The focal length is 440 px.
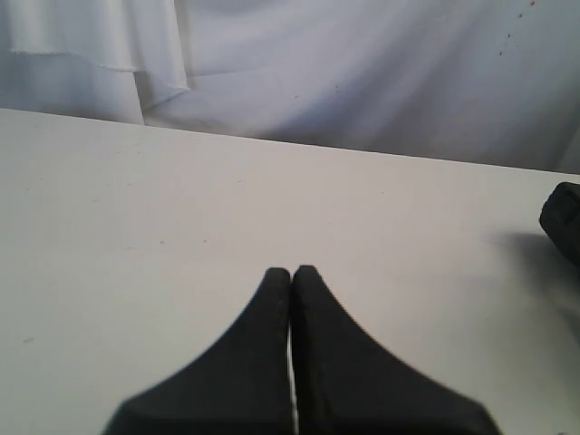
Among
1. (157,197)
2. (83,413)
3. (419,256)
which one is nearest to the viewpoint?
(83,413)

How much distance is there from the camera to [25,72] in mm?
792

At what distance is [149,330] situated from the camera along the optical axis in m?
0.358

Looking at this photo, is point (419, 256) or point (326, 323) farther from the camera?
point (419, 256)

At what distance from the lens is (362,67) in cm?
81.4

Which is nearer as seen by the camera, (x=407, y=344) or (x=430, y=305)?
(x=407, y=344)

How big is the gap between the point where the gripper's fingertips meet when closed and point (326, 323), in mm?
35

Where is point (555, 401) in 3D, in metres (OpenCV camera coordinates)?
(0.196, 0.149, 0.330)

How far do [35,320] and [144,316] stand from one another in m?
0.083

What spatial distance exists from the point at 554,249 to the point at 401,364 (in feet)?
1.678

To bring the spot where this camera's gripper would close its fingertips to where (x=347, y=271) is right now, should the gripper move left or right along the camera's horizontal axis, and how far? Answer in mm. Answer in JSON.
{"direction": "right", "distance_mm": 57}

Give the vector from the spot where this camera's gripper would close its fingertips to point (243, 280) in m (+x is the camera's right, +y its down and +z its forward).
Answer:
(-0.044, 0.046, 0.298)

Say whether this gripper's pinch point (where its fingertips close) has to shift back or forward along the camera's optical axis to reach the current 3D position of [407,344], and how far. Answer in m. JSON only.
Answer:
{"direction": "forward", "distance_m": 0.245}

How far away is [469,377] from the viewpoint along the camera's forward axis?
34.2 centimetres

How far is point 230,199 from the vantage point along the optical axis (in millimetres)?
541

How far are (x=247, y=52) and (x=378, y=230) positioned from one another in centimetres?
47.2

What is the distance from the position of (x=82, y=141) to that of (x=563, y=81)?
817 mm

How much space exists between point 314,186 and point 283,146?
0.424 feet

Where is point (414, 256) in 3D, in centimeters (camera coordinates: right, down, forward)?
(13.3, 6.2, 47.1)

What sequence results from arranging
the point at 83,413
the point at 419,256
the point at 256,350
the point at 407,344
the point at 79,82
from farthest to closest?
the point at 79,82 > the point at 419,256 > the point at 407,344 > the point at 83,413 > the point at 256,350

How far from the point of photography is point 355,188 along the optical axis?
59.3cm

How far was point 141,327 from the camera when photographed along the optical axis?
36.0cm

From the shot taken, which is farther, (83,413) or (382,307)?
(382,307)

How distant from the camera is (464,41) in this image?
796 millimetres

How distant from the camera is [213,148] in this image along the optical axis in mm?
666

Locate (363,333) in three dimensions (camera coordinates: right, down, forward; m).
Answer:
(0.014, 0.025, 0.084)

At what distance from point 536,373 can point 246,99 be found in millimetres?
662
